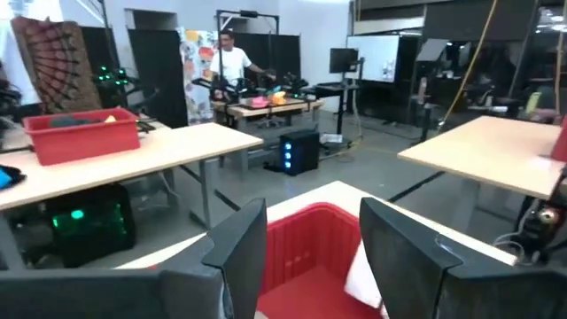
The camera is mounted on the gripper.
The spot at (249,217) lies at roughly 87mm from the camera.
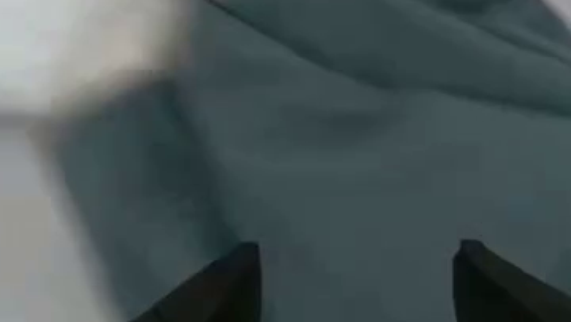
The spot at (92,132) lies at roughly 258mm from the camera.
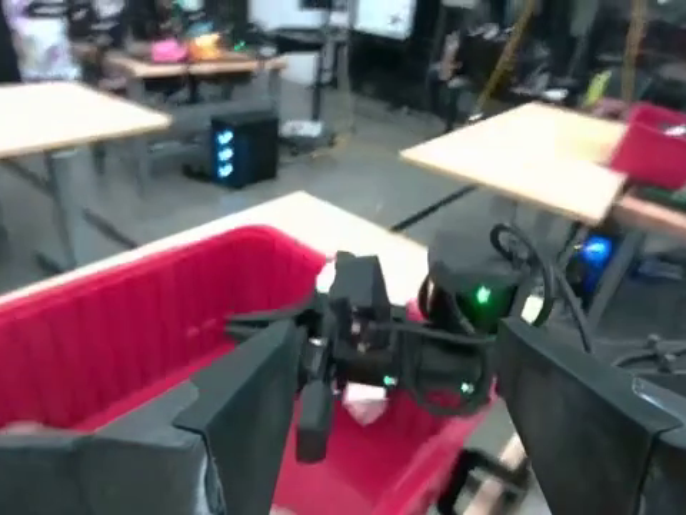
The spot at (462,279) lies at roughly 333mm from the camera.
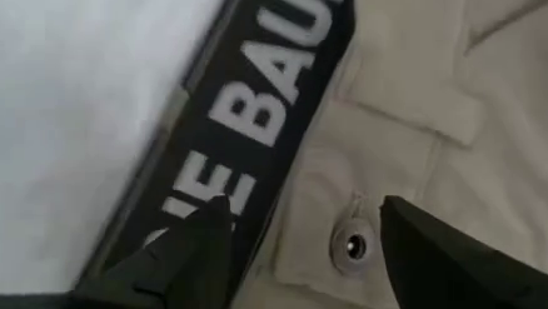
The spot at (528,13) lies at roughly 148mm from the camera.
